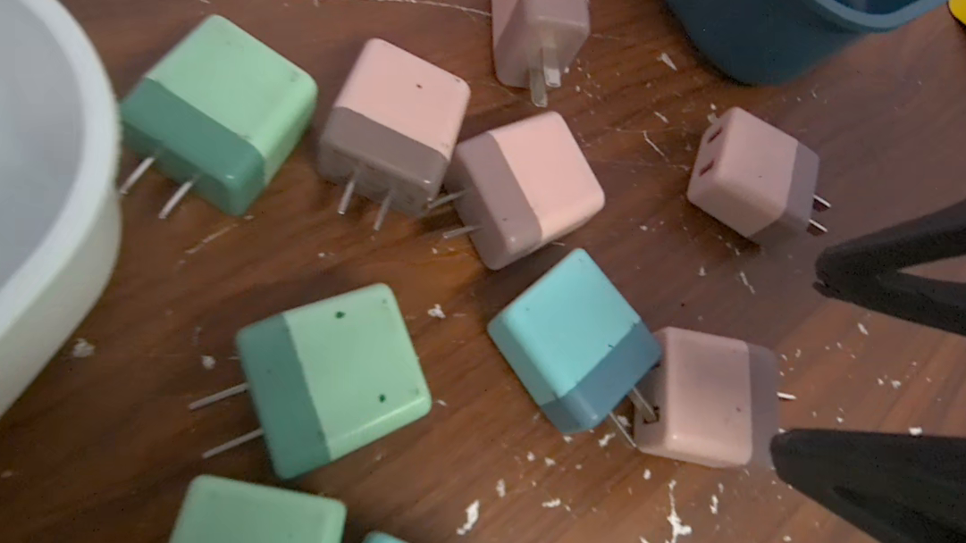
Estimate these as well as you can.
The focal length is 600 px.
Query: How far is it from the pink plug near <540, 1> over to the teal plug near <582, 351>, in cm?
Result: 11.9 centimetres
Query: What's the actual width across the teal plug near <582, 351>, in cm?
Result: 4.3 centimetres
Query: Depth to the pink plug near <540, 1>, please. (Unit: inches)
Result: 8.7 inches
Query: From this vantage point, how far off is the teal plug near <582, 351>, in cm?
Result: 19.6 centimetres
